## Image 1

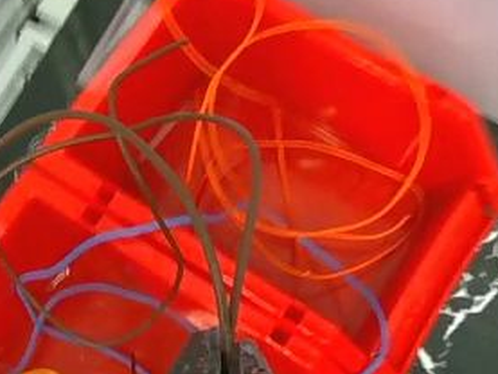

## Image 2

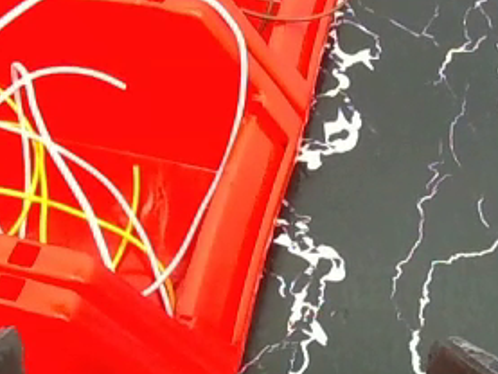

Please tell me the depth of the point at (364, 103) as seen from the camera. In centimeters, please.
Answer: Around 33.4 centimetres
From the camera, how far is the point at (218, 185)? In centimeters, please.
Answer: Around 24.1 centimetres
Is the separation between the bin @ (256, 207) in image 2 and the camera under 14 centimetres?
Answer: No
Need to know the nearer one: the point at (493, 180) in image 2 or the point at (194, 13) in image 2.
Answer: The point at (194, 13) in image 2
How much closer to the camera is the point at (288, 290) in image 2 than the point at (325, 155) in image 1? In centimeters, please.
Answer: 9.7 centimetres
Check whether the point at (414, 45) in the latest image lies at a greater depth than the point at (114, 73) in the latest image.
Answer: Yes
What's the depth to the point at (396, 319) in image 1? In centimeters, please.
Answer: Around 30.0 centimetres
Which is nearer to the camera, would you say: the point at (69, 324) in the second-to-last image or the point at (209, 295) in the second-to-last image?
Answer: The point at (209, 295) in the second-to-last image
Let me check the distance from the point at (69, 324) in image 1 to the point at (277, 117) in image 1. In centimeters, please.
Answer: Around 14.5 centimetres
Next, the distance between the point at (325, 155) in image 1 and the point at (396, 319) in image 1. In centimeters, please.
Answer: Around 9.9 centimetres
